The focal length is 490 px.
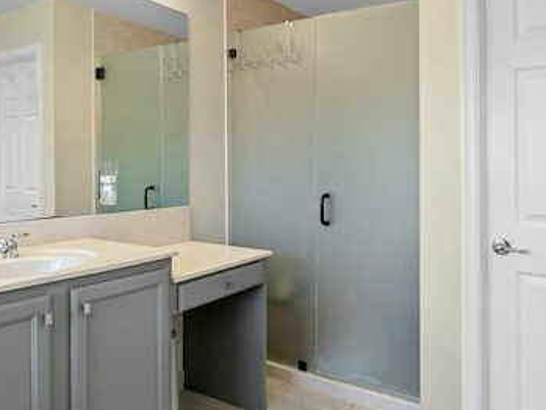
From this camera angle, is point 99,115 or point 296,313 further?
point 296,313

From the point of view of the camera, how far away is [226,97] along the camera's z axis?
116 inches

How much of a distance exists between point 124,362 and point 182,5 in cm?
185

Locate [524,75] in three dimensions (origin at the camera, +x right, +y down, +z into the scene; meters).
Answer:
(0.96, -0.49, 1.80)

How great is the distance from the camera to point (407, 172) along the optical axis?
240cm

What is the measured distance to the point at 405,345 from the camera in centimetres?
248

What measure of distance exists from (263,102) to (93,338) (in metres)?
1.66

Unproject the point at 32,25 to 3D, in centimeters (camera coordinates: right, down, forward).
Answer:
(-98, -74, 197)

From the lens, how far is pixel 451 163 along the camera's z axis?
6.30 ft

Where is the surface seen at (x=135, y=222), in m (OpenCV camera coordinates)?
(-0.69, 0.08, 2.50)

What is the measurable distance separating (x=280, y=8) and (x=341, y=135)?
1386 mm

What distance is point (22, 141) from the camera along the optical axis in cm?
200

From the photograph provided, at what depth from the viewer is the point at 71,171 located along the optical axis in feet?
7.14

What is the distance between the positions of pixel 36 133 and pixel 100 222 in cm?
51

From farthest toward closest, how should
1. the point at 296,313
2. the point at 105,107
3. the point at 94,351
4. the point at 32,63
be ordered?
the point at 296,313 → the point at 105,107 → the point at 32,63 → the point at 94,351

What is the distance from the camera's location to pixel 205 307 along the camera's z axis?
2686 millimetres

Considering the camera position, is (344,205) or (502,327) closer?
(502,327)

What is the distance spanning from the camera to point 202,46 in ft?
9.06

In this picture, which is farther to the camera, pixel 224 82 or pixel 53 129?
pixel 224 82

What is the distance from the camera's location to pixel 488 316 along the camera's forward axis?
1.94 m

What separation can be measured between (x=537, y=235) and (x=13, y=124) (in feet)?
6.83

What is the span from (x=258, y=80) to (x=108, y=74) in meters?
0.89

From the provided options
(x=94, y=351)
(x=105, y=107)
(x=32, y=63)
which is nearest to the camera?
(x=94, y=351)
